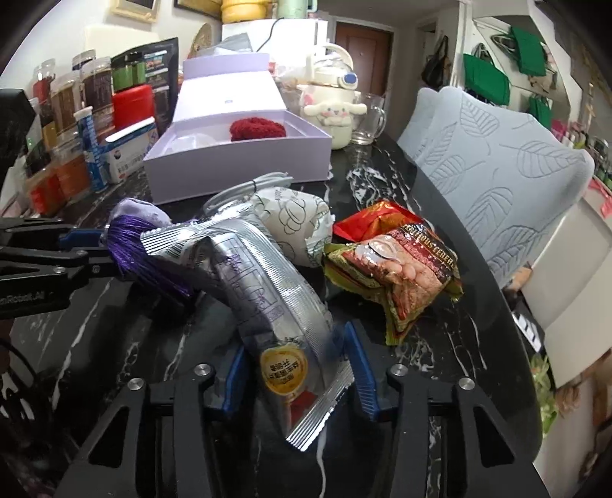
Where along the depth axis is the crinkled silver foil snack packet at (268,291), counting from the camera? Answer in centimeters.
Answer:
approx. 8.7 centimeters
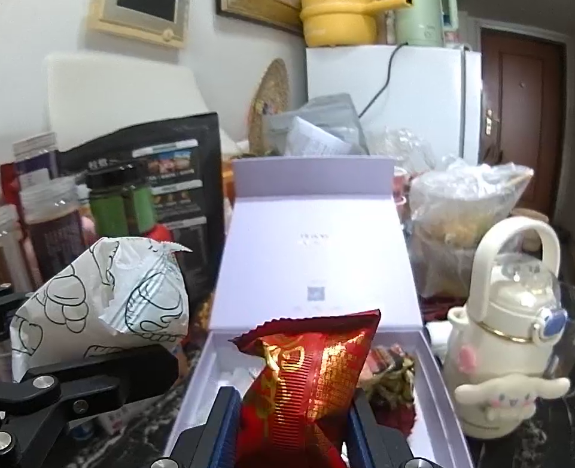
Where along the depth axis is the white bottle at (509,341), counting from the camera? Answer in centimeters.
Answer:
approx. 23.2 centimeters
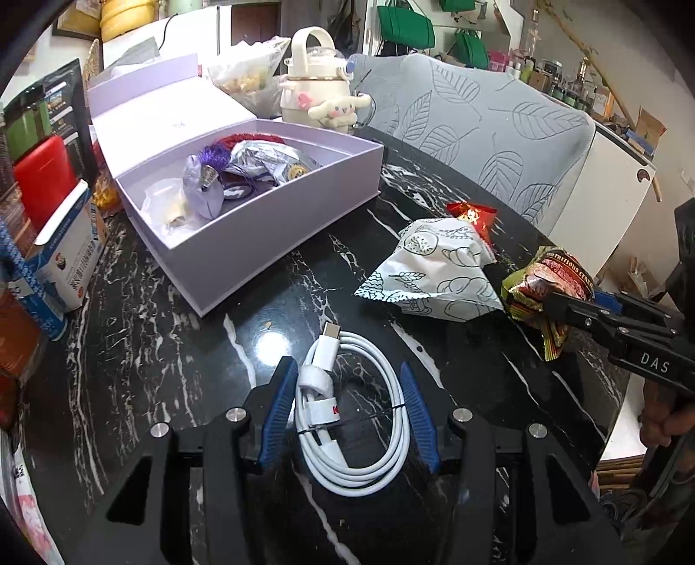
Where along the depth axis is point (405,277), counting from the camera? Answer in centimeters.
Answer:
approx. 16.0 centimeters
